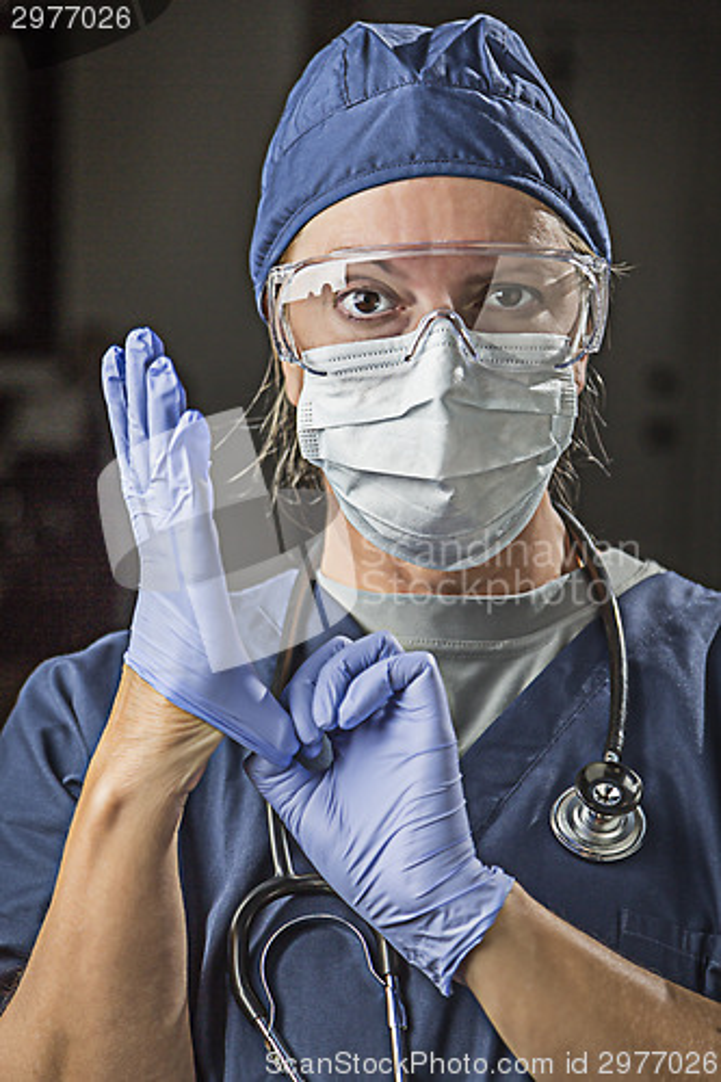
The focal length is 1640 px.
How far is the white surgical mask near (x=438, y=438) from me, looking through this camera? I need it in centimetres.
78.0

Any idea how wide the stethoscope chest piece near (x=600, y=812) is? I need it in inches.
1.7

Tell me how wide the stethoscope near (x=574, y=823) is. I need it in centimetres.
18.8

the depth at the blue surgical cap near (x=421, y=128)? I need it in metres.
0.799

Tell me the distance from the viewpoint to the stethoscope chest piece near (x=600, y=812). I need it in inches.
30.6

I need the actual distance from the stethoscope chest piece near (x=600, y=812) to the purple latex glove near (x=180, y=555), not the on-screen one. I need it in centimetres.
23.4

